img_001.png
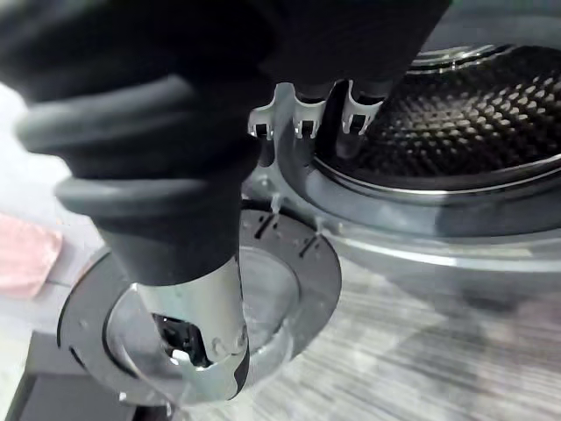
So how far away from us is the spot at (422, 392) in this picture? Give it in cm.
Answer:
approximately 55.9 centimetres
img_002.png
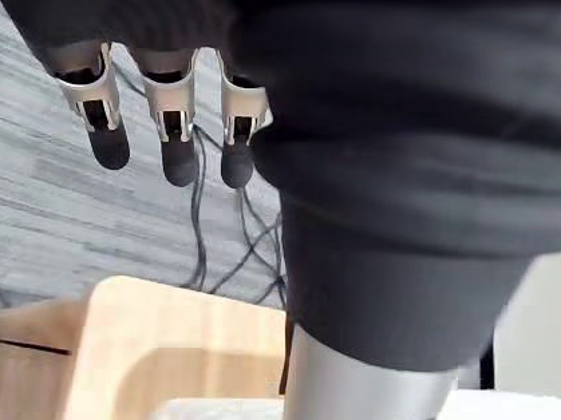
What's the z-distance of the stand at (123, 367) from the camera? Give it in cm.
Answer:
approximately 19.2 centimetres
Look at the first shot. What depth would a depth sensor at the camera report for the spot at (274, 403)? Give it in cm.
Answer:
approximately 86.1 centimetres
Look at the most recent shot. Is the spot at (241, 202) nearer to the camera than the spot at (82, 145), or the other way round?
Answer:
the spot at (82, 145)
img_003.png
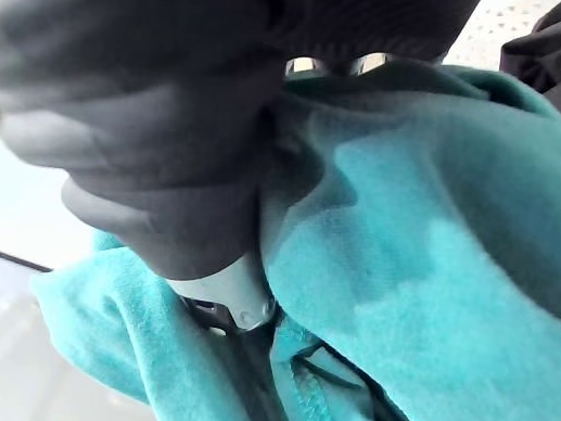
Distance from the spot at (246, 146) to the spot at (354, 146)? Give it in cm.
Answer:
approximately 2.1 centimetres
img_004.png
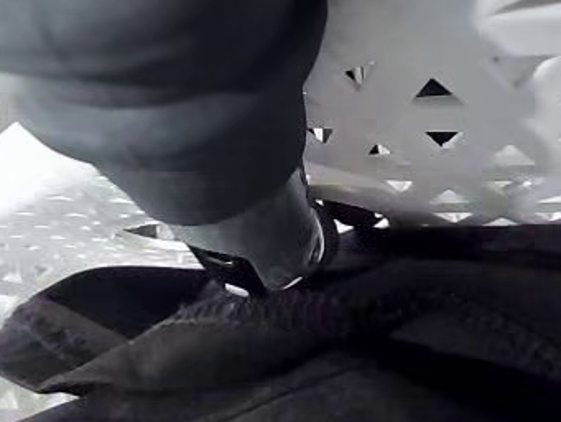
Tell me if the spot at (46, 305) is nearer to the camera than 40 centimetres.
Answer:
yes
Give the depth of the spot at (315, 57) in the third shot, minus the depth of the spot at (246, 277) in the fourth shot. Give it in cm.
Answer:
-2.8 centimetres
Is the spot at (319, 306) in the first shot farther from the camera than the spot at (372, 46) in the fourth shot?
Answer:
yes
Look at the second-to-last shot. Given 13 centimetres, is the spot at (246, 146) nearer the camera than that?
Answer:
yes
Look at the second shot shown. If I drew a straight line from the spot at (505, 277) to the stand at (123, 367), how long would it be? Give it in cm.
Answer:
approximately 18.0 centimetres
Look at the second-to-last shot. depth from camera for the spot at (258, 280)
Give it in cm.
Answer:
approximately 7.7 centimetres
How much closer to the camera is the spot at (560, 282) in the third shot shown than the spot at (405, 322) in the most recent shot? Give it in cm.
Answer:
3.0 centimetres
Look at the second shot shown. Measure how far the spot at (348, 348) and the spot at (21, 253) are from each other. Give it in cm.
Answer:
approximately 62.8 centimetres
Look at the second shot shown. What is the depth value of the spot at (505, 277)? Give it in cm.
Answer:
approximately 7.0 centimetres
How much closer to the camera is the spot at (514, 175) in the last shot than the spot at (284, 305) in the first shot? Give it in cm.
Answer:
36.2 centimetres
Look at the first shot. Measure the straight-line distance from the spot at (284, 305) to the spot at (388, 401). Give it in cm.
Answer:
approximately 39.2 centimetres
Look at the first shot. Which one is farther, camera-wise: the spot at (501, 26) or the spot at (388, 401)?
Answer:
the spot at (388, 401)
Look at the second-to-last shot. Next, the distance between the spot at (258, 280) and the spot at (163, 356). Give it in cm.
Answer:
approximately 3.4 centimetres
